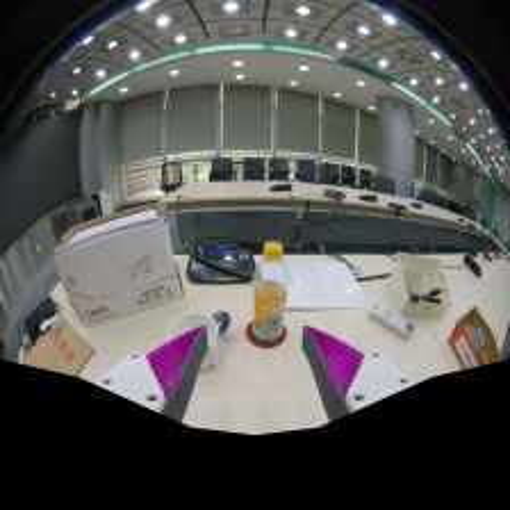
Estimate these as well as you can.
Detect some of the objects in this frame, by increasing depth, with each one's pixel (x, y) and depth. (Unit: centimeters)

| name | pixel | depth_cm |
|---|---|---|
| orange juice bottle | [269, 276] | 31.5 |
| white cardboard box | [117, 265] | 35.7 |
| white mug | [217, 324] | 35.9 |
| white remote control | [385, 317] | 39.9 |
| beige open box | [417, 274] | 45.3 |
| white paper sheet | [315, 285] | 54.8 |
| black office chair | [383, 185] | 283.0 |
| black office chair | [176, 167] | 424.1 |
| black office chair | [221, 169] | 425.8 |
| black office chair | [253, 167] | 436.4 |
| black office chair | [276, 167] | 466.9 |
| black office chair | [306, 171] | 469.5 |
| black office chair | [328, 171] | 480.8 |
| black office chair | [347, 174] | 516.0 |
| black office chair | [365, 176] | 522.6 |

